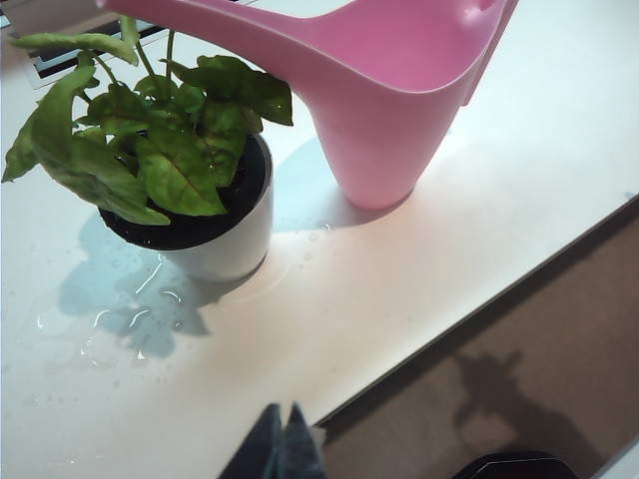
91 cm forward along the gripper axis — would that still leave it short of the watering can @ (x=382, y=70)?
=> No
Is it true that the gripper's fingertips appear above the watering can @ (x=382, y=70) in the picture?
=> No
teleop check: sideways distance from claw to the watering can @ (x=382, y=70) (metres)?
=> 0.055 m right
